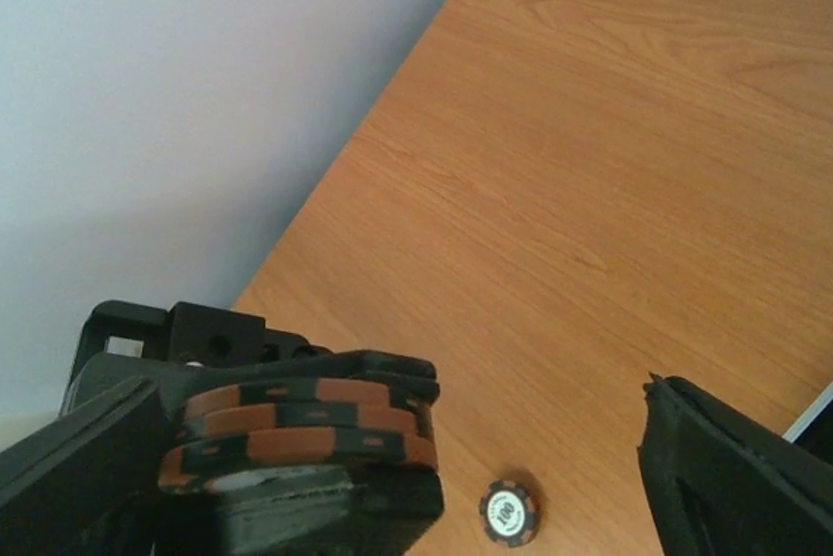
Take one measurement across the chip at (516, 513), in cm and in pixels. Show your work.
Actual span ≈ 4.0 cm
Opposite edges: (480, 513), (538, 513)
Apparent span = 538 − 480 = 58 px
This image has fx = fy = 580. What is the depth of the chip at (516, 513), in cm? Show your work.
Distance from the camera = focal length × actual span ÷ apparent span = 580 × 4.0 ÷ 58 = 40.0 cm
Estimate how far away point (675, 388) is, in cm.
9.2
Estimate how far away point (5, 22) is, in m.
0.453
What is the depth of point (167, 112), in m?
0.559
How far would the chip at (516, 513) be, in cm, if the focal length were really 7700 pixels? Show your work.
Distance from the camera = focal length × actual span ÷ apparent span = 7700 × 4.0 ÷ 58 = 531.0 cm
